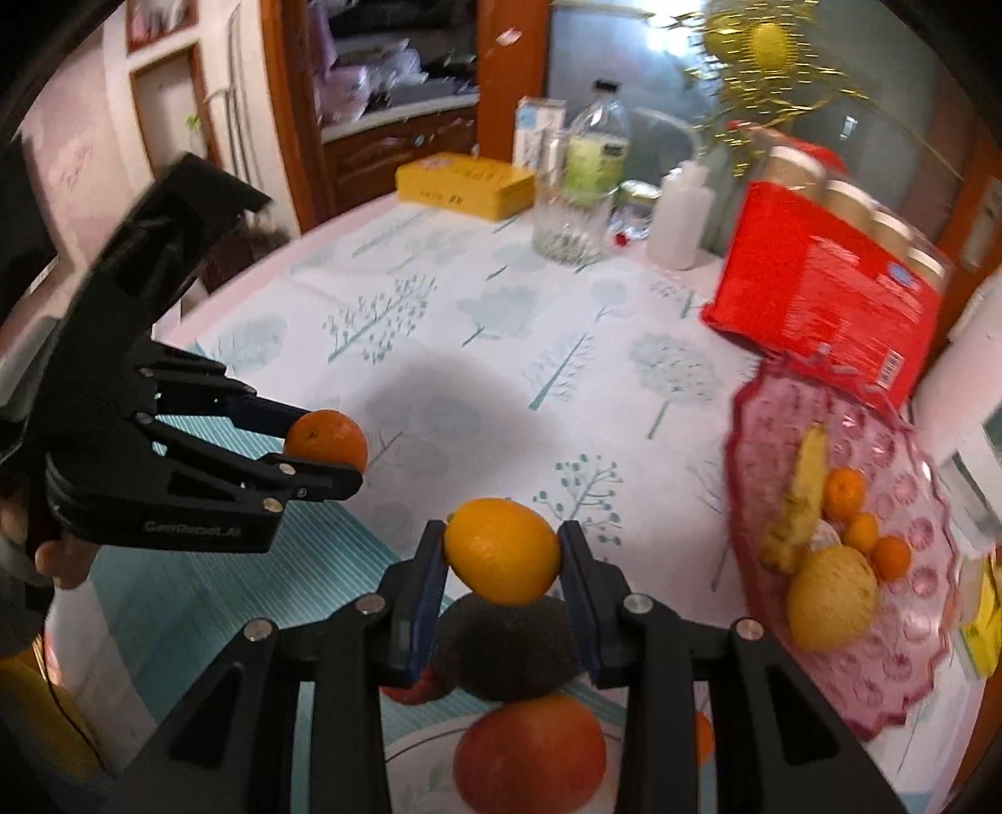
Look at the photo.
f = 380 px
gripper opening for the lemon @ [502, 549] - 3.5 cm
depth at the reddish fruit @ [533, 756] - 10.4 cm
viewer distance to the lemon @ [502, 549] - 9.9 cm
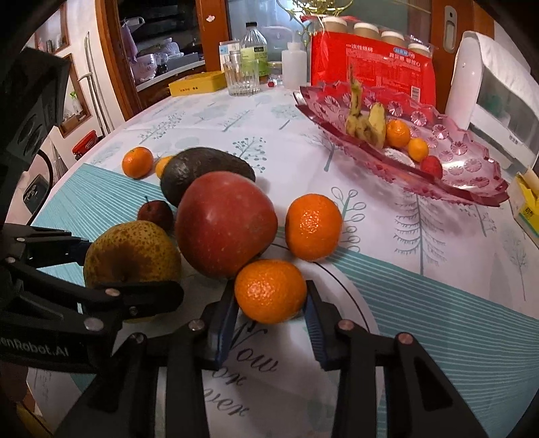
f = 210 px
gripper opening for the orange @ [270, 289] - 3.7 cm
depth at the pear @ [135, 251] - 9.5 cm
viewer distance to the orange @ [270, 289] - 9.5 cm
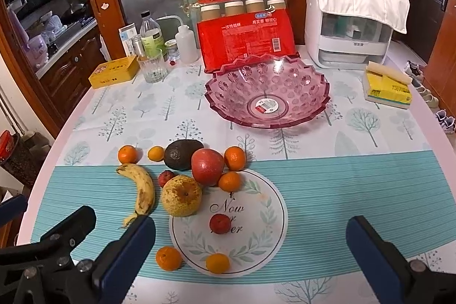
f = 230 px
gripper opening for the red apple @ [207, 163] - 5.4 cm
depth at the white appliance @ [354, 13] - 45.7 cm
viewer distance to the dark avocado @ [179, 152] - 40.1 cm
